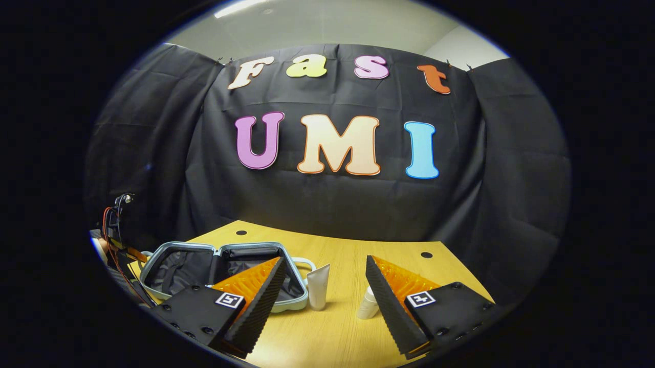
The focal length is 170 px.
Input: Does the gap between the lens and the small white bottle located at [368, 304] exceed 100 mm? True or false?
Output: True.
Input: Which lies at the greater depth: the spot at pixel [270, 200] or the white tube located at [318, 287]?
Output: spot at pixel [270, 200]
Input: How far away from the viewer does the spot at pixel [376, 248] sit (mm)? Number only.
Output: 647
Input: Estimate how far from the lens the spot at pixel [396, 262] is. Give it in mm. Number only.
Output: 533
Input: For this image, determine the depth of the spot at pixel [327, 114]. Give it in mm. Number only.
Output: 716
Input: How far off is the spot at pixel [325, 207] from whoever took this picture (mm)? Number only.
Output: 739
